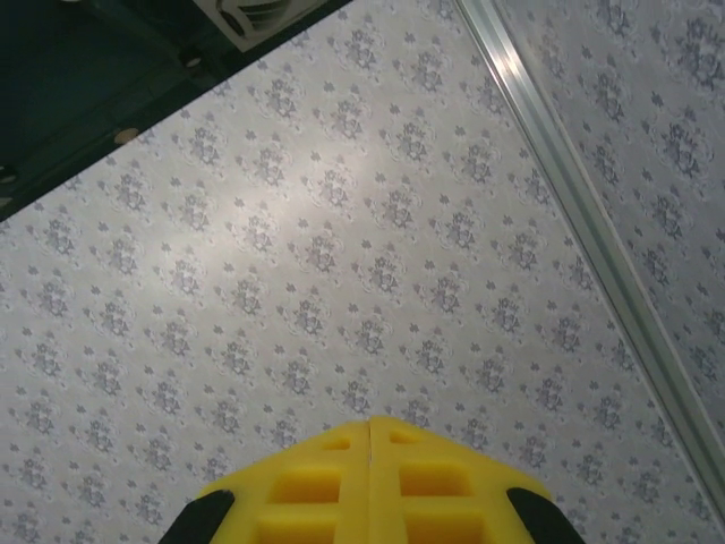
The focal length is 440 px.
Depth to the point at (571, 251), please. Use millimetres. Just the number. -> 580
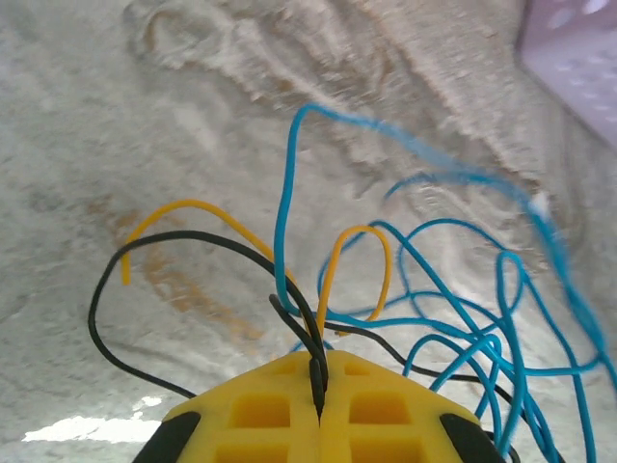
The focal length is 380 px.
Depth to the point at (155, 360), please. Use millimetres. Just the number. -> 120
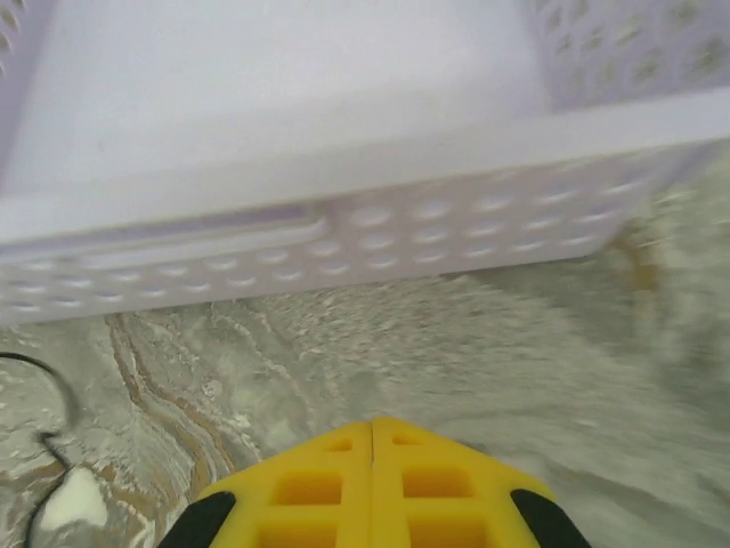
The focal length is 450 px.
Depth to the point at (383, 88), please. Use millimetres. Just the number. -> 190
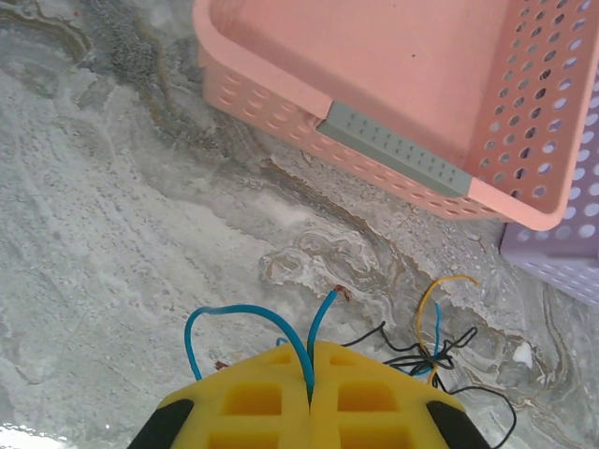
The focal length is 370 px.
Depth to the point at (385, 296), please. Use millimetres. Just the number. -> 252
